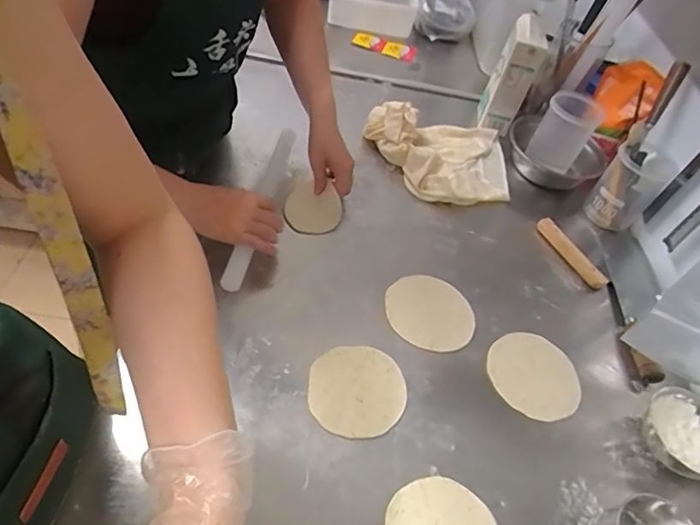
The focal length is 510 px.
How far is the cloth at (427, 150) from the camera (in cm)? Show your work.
Opposite edges: (363, 135), (507, 181)
Actual size ~ 28.1 cm
Apparent size = sqrt((507 - 363)**2 + (181 - 135)**2) = 151 px
Distance from the camera = focal length * actual size / apparent size = 510 * 28.1 / 151 = 94.9 cm
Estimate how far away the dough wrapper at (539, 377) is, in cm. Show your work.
Opposite edges: (488, 377), (578, 377)
Actual size ~ 12.3 cm
Apparent size = 578 - 488 = 90 px
Distance from the camera = focal length * actual size / apparent size = 510 * 12.3 / 90 = 69.7 cm
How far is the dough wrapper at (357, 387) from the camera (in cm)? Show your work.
Opposite edges: (306, 392), (407, 392)
Actual size ~ 12.5 cm
Apparent size = 407 - 306 = 101 px
Distance from the camera = focal length * actual size / apparent size = 510 * 12.5 / 101 = 63.1 cm
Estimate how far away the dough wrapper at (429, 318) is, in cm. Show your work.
Opposite edges: (385, 314), (474, 315)
Actual size ~ 12.7 cm
Apparent size = sqrt((474 - 385)**2 + (315 - 314)**2) = 89 px
Distance from the camera = focal length * actual size / apparent size = 510 * 12.7 / 89 = 72.8 cm
